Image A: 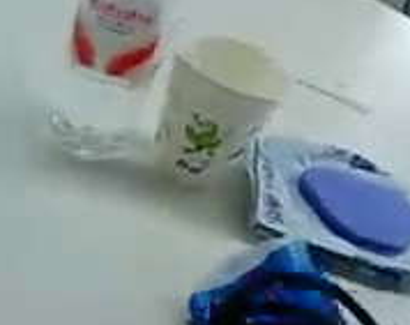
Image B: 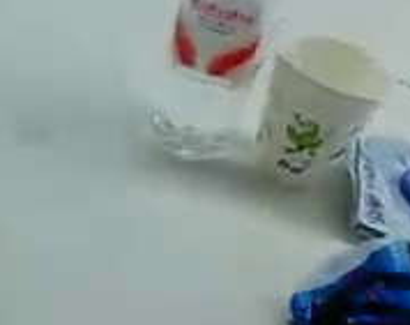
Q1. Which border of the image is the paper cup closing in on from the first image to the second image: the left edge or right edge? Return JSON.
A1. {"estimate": "right edge"}

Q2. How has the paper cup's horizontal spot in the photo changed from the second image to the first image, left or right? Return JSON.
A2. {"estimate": "left"}

